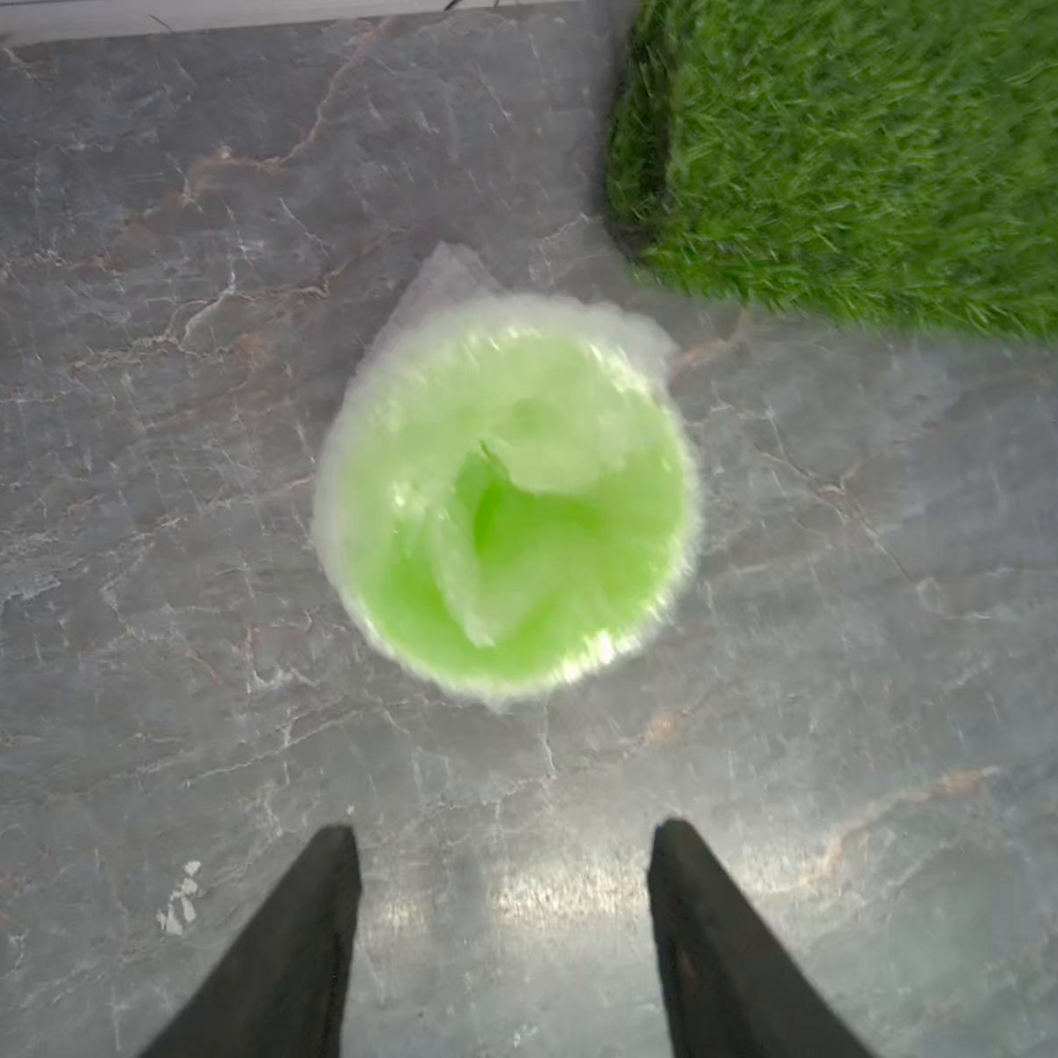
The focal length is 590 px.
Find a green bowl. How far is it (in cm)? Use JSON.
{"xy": [476, 553], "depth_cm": 16.3}
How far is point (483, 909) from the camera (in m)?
0.313
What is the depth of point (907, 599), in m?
0.319
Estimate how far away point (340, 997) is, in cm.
9.3
